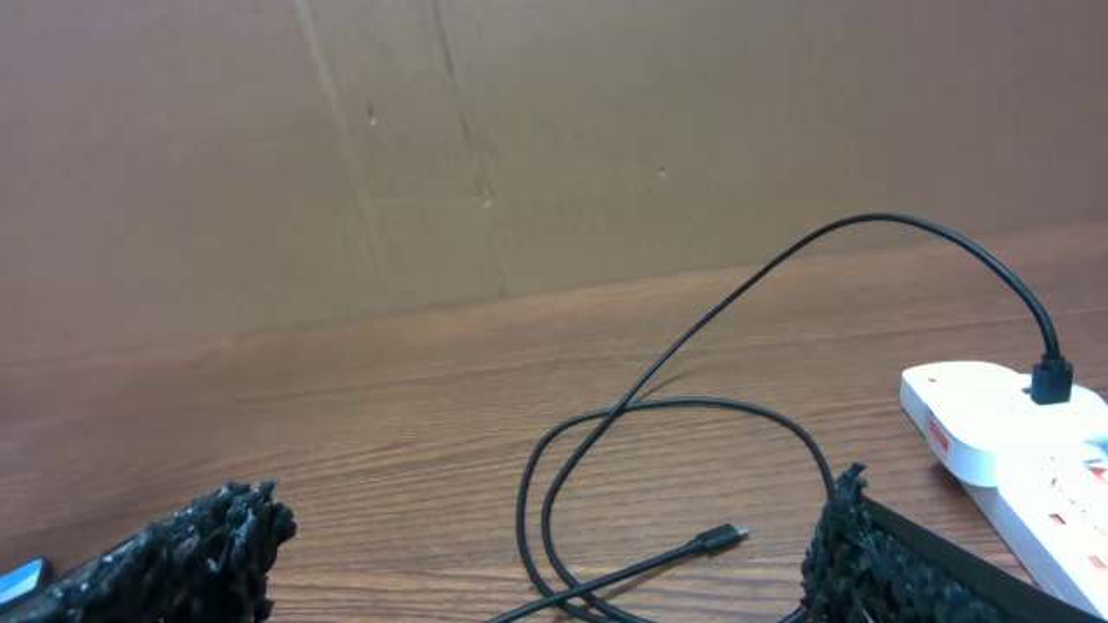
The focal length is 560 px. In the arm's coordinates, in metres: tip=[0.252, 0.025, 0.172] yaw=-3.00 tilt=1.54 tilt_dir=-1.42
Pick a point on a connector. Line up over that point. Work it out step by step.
Connector: pixel (1051, 372)
Spot straight below the gripper: below the image
Error right in the image ≈ 0.213 m
Error up in the image ≈ 0.148 m
Image right, in the arm's axes = (cos(yaw), sin(yaw)) = (cos(-3.00), sin(-3.00)) = (-0.990, -0.141)
Image up, in the arm's axes = (-sin(yaw), cos(yaw)) = (0.141, -0.990)
Move = error right · image right + error up · image up = 0.213 · (-0.990, -0.141) + 0.148 · (0.141, -0.990) = (-0.190, -0.177) m
Target = tip + move = (0.252, 0.025) + (-0.190, -0.177) = (0.062, -0.152) m
Distance to move = √((-0.190)² + (-0.177)²) = 0.260 m
Lined up to begin with (within 0.02 m)? 0.260 ≥ 0.02, so no
